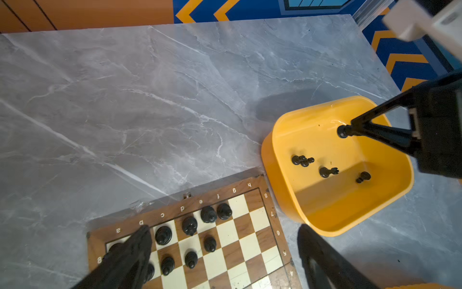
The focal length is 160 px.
Tell me whether the board at (249, 261) or the black pawn at (207, 213) is closer to the end effector's fingertips. Answer in a sentence. Answer: It would be the black pawn.
can u tell if the yellow tray at (332, 203) is left or right of gripper
Answer in a sentence. Answer: That's right.
Give me the range from the camera to the yellow tray at (332, 203). Answer in a sentence. Answer: I'd say 0.284 m.
